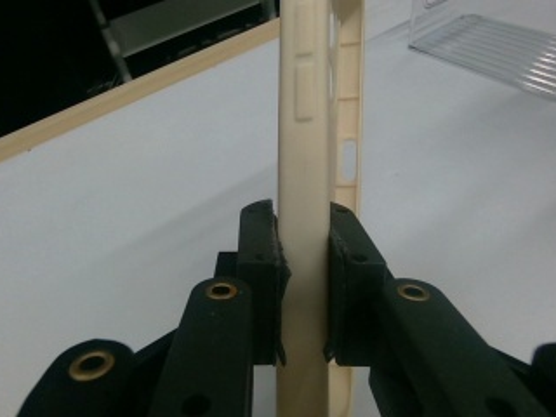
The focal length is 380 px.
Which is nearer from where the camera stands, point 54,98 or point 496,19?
point 496,19

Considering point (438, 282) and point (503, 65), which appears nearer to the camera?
point (438, 282)

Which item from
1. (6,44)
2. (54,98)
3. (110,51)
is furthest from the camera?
(110,51)

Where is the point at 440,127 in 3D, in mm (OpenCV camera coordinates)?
(122, -61, 289)

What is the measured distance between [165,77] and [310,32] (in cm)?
37.9

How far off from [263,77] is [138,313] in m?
0.259

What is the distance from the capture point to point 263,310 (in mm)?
76

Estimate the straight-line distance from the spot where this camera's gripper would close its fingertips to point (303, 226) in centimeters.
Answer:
3.0

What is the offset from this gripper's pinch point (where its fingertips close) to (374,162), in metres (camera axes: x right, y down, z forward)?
(0.064, -0.040, 0.159)

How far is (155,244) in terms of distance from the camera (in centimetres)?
24.7

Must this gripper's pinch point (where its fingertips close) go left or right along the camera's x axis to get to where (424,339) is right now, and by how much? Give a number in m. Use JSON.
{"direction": "right", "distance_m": 0.018}

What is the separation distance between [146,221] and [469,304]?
20.5cm

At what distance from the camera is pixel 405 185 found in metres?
0.255

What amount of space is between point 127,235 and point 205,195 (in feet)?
0.199

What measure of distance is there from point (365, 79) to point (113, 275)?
27.0cm

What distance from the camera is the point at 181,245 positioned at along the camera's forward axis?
0.798 ft

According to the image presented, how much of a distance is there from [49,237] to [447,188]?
0.277 meters

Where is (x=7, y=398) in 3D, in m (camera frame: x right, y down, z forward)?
(-0.141, 0.099, 0.189)

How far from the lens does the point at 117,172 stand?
11.95 inches

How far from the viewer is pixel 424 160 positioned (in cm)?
26.8

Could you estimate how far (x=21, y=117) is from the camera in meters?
1.242

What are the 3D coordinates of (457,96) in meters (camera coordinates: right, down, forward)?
(0.146, -0.091, 0.313)

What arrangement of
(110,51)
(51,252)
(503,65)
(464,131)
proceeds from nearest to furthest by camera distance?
(51,252), (464,131), (503,65), (110,51)

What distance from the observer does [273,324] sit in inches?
3.01

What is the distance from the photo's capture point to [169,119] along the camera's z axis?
0.348 meters

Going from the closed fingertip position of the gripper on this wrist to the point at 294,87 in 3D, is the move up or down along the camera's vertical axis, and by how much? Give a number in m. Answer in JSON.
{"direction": "up", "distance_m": 0.032}

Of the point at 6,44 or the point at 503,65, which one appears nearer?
the point at 503,65
